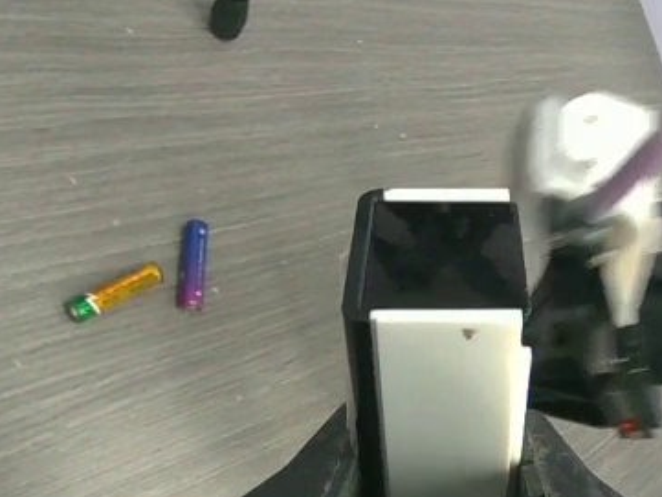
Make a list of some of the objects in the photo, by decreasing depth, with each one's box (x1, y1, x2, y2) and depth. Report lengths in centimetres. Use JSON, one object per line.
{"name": "purple and blue battery", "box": [176, 218, 209, 310], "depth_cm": 36.2}
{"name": "orange and green battery", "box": [64, 262, 163, 323], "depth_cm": 32.6}

